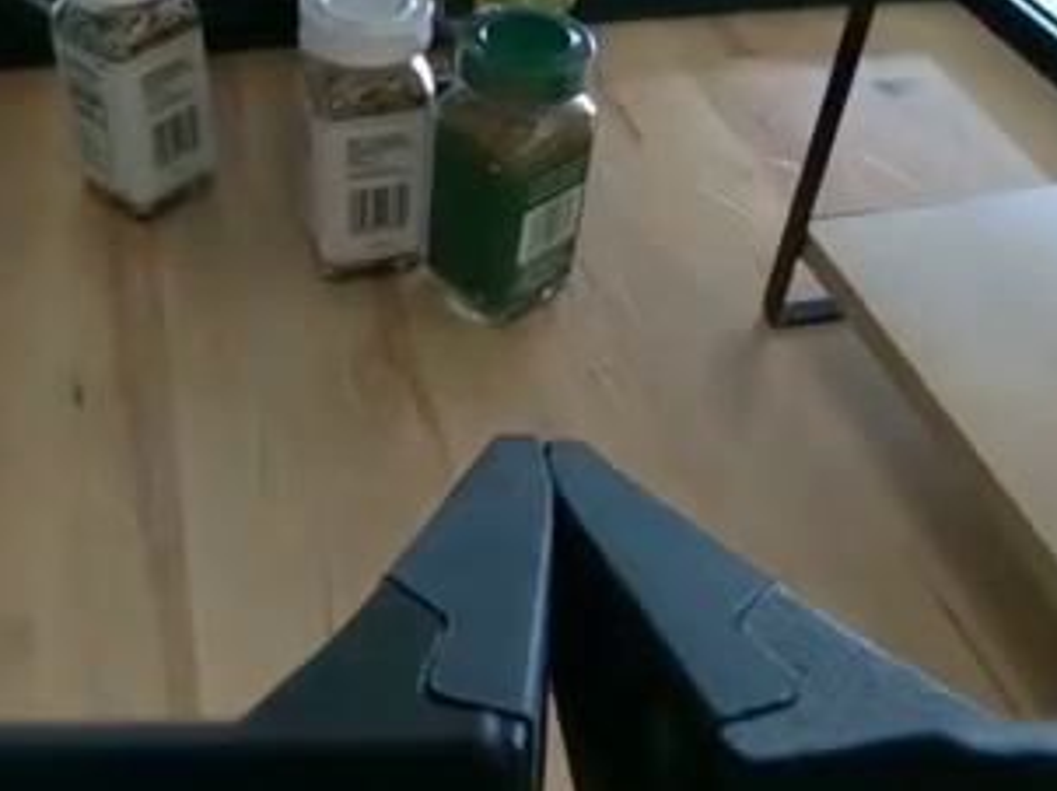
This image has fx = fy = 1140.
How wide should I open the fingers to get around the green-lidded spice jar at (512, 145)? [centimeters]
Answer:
Around 5.3 centimeters.
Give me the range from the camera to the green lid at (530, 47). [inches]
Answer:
Around 14.3 inches.
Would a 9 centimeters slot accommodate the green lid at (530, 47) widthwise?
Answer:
Yes.
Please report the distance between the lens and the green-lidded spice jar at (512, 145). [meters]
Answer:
Around 0.370 meters.
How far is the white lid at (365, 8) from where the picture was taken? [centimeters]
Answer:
Around 37.6 centimeters.
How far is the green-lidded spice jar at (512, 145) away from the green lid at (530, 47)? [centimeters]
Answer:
Around 3.2 centimeters.
